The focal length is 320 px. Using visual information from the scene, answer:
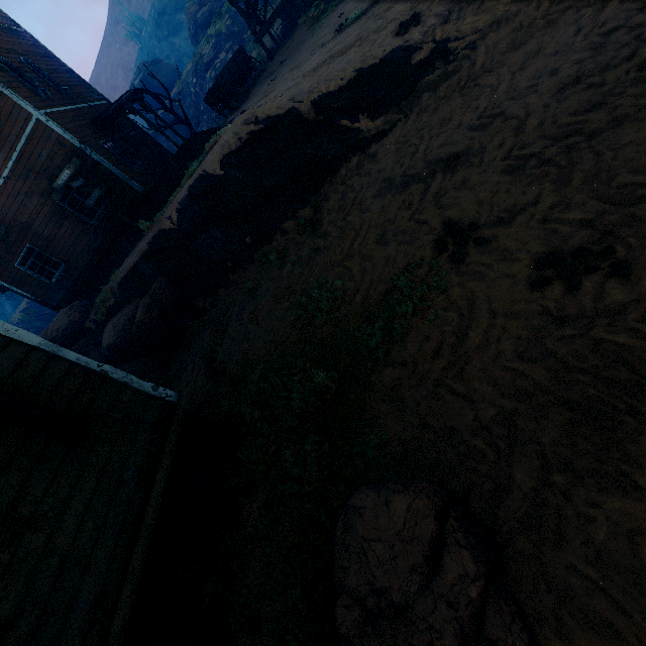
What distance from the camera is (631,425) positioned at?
206cm

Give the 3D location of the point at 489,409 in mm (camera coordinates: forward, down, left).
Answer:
(2701, 722, -1389)

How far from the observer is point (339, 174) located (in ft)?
24.9

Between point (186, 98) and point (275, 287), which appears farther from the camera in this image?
point (186, 98)

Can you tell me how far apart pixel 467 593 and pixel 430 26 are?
368 inches

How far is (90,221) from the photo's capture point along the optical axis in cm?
1435

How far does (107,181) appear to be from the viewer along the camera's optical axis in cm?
1361

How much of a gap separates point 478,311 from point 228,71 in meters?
19.8

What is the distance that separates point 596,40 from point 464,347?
4.51m

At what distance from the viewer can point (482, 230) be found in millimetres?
3789

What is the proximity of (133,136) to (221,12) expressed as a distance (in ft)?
69.7

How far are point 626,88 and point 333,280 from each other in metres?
4.14

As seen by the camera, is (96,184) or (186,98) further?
(186,98)

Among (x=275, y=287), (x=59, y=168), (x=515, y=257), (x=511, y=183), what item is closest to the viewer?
(x=515, y=257)

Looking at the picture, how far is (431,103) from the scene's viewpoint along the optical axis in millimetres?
6508

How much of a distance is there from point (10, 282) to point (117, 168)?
25.6 feet

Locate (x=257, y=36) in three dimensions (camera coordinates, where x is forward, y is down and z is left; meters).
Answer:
(16.50, -14.62, 3.33)

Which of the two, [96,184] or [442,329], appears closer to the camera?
[442,329]

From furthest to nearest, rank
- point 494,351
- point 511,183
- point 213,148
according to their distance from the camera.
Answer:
1. point 213,148
2. point 511,183
3. point 494,351

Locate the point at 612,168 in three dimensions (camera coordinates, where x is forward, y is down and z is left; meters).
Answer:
(3.07, -1.47, -2.75)

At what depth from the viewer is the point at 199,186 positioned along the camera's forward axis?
954 cm

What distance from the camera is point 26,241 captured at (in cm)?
1438

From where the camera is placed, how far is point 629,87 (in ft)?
11.2
